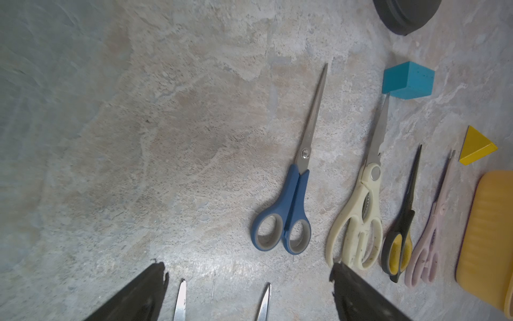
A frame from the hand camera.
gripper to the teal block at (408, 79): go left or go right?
The teal block at (408, 79) lies to the gripper's right.
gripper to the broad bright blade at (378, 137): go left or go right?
The broad bright blade at (378, 137) lies to the gripper's right.
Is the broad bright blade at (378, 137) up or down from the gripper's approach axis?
In the gripper's frame, pointing straight at the broad bright blade at (378, 137) requires the gripper to move up.
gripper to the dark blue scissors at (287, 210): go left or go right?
The dark blue scissors at (287, 210) lies to the gripper's right.
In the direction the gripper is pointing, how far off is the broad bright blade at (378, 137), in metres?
Along the tool axis, the broad bright blade at (378, 137) sits beyond the tool tip by 0.133 m.
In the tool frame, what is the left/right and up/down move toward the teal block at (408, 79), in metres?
To center the teal block at (408, 79) on the tool axis, the gripper moves 0.163 m right and 0.081 m up.
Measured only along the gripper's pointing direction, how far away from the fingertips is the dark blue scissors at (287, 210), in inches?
Counting only the direction the gripper points, the dark blue scissors at (287, 210) is ahead of the jaw tips by 2.6 in.
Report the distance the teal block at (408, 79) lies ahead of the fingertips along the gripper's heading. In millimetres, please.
The forward offset of the teal block at (408, 79) from the gripper's fingertips along the tool axis is 140 mm.
